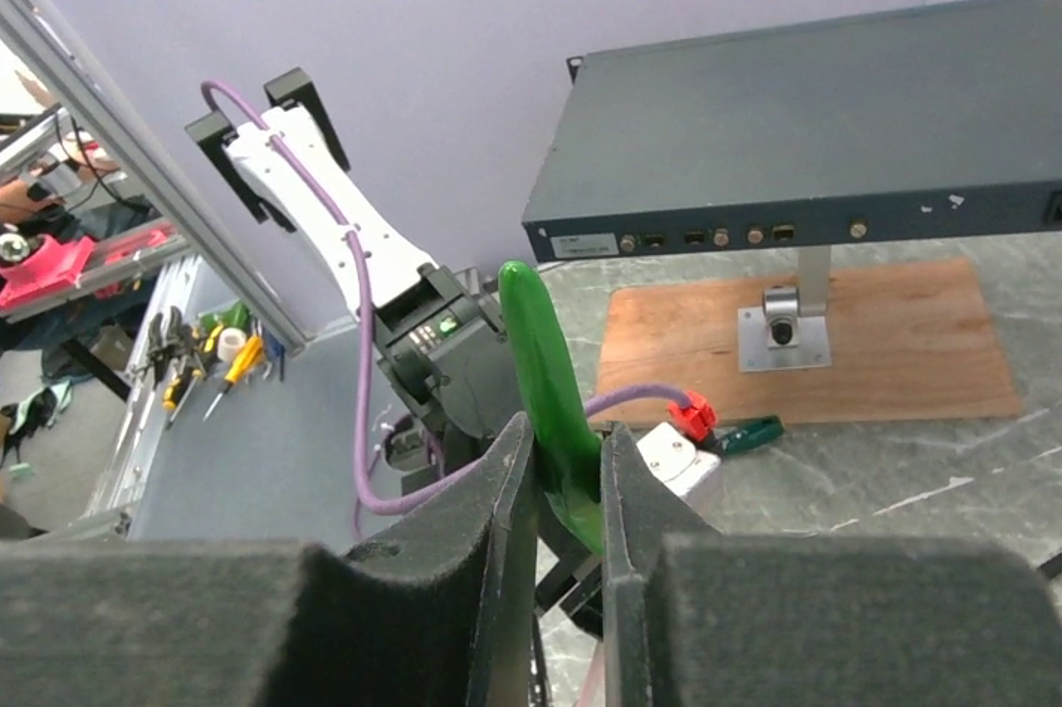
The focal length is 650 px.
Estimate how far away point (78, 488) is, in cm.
210.6
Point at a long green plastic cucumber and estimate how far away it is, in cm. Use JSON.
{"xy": [567, 442], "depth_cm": 12.5}
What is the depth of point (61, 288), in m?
1.27
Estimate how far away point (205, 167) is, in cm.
78.6
